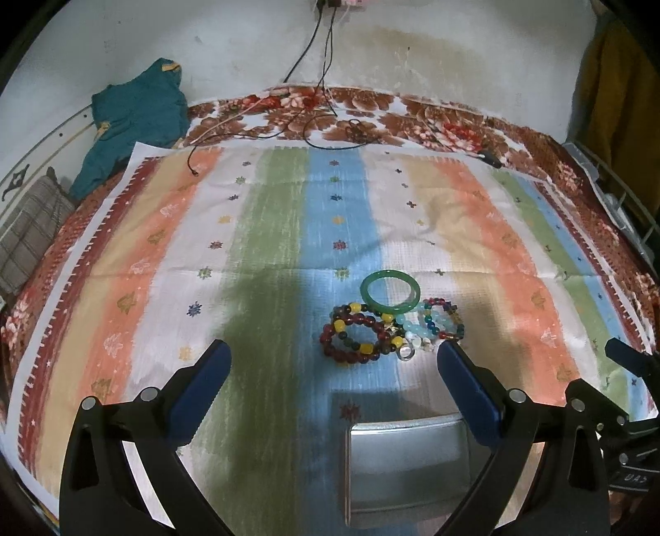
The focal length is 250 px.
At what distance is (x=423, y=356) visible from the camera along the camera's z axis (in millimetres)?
273

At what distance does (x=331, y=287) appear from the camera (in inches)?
12.84

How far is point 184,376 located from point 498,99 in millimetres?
1217

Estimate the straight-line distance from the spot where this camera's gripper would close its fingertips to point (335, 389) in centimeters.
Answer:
14.7

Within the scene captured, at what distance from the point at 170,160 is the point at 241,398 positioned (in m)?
0.620

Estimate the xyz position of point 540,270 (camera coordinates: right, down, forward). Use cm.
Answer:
(39.9, -0.4, 37.1)

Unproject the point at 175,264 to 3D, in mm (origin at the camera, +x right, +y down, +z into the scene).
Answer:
(-239, -12, 328)

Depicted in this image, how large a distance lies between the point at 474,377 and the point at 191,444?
264mm

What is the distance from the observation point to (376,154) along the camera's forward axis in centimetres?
56.7

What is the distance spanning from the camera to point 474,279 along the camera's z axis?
343 mm

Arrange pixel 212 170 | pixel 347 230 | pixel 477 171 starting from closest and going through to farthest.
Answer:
pixel 347 230 → pixel 212 170 → pixel 477 171

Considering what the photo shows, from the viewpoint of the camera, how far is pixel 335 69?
68.3cm

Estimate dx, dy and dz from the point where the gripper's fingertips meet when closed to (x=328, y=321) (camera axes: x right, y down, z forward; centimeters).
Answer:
(-0.7, 2.4, 16.6)

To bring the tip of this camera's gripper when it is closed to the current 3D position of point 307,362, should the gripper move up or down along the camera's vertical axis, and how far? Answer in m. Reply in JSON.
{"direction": "down", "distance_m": 0.063}

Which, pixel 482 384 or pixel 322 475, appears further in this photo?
pixel 322 475

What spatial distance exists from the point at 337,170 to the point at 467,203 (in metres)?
0.287

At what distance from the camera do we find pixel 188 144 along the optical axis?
585 mm

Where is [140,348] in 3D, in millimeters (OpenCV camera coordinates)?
(-247, 97, 243)

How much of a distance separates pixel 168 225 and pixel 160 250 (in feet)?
0.214

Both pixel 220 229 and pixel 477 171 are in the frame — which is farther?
pixel 477 171

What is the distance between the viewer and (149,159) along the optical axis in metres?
0.522

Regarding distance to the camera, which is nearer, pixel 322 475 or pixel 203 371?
pixel 203 371

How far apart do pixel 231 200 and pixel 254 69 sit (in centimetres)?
64.7

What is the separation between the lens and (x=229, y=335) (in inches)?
10.65

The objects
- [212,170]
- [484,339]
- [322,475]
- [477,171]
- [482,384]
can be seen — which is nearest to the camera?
[482,384]

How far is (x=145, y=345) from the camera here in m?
0.247

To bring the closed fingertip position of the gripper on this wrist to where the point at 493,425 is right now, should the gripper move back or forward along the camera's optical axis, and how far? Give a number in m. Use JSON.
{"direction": "back", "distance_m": 0.074}
